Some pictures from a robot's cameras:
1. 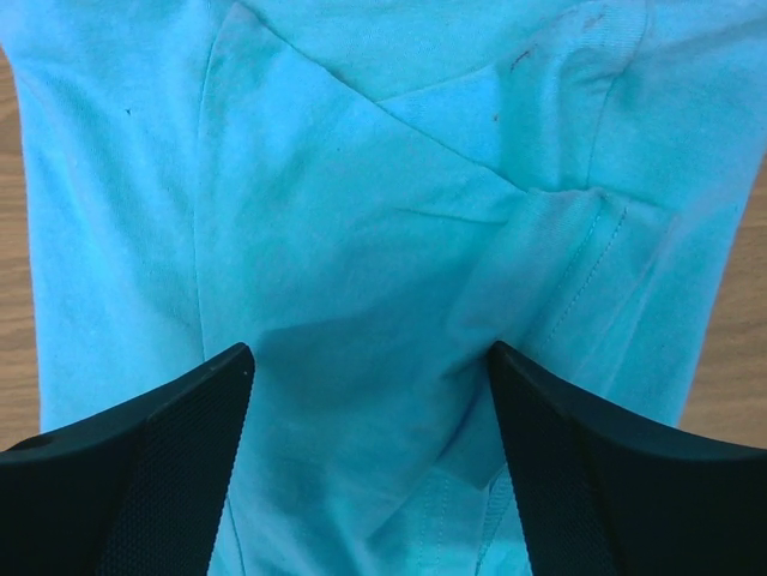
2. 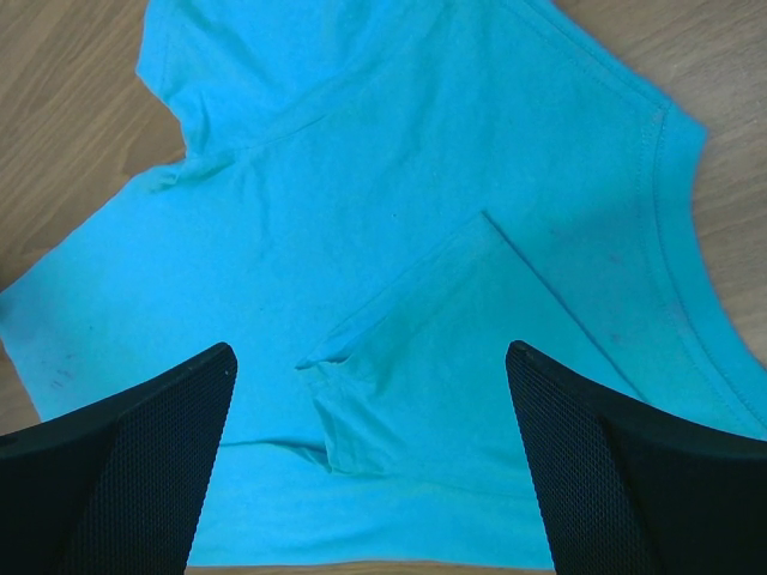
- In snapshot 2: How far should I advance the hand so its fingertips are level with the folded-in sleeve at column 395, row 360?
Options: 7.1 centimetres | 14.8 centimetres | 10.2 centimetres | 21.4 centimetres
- 7.1 centimetres
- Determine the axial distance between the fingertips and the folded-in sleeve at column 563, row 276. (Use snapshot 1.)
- 1.0 centimetres
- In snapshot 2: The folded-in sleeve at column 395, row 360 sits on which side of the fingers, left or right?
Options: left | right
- right
